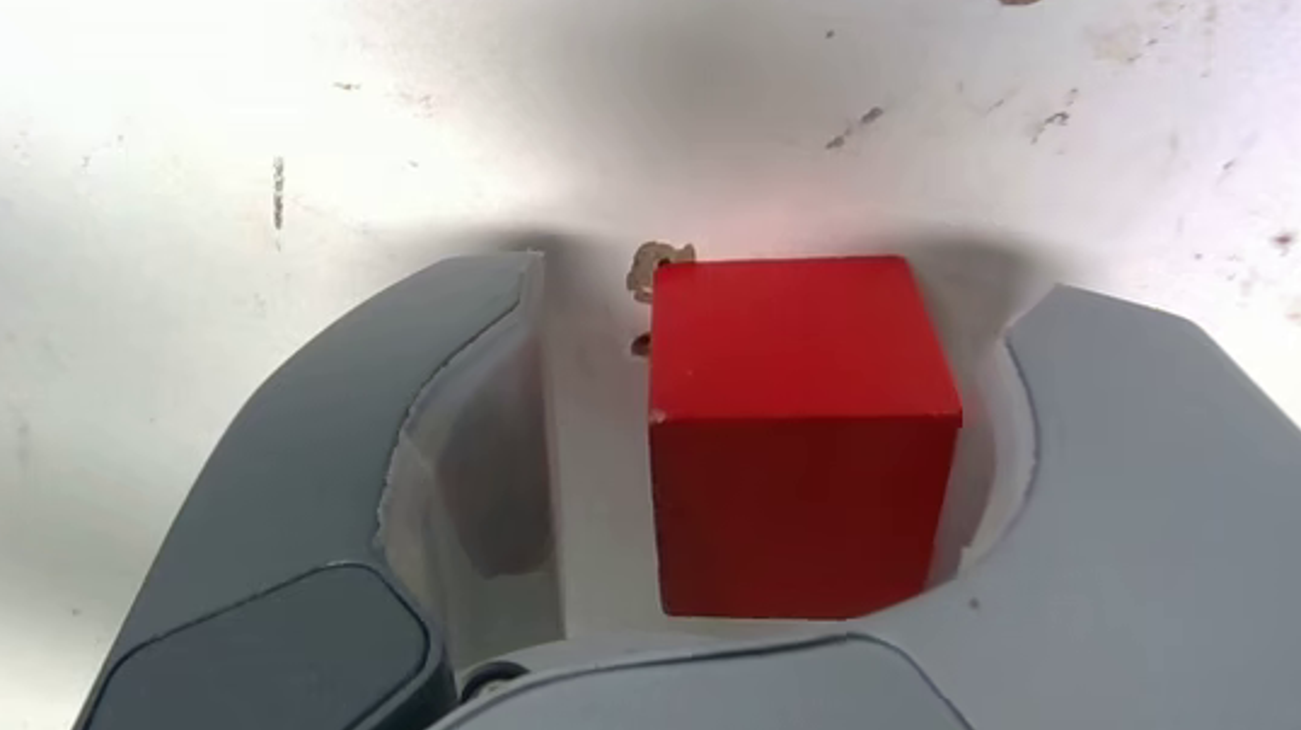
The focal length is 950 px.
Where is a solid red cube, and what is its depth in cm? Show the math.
Pixel: (806, 436)
Endpoints: (651, 437), (958, 437)
Span in the image = 958 − 651 = 307 px
Real span ≈ 3.8 cm
Depth = focal length × real span ÷ span in the image = 950 × 3.8 ÷ 307 = 11.8 cm
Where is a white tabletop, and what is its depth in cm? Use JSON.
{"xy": [54, 378], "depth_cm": 18.3}
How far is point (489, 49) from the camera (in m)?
0.14
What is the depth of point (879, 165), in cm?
14.0
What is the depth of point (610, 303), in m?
0.16
